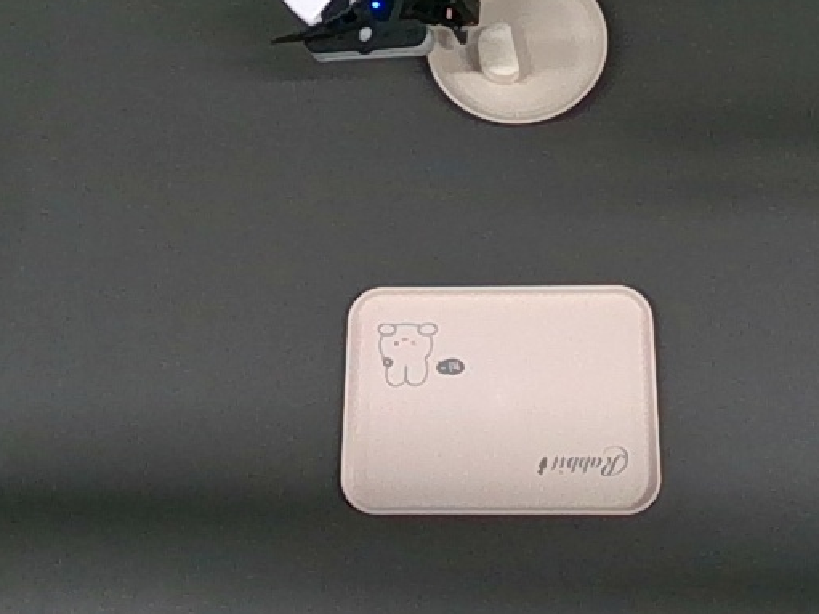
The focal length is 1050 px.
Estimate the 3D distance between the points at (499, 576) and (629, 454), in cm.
16.6
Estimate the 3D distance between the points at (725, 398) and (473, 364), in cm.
24.7
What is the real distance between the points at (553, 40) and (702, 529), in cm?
52.5
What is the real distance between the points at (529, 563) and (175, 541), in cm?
33.5
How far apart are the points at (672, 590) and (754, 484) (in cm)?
12.4
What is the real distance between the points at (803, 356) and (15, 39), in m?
0.924
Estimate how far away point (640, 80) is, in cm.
114.0
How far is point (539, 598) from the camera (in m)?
0.965
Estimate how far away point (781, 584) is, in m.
0.957
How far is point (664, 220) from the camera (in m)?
1.083
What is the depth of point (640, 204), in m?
1.089
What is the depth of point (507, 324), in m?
1.049
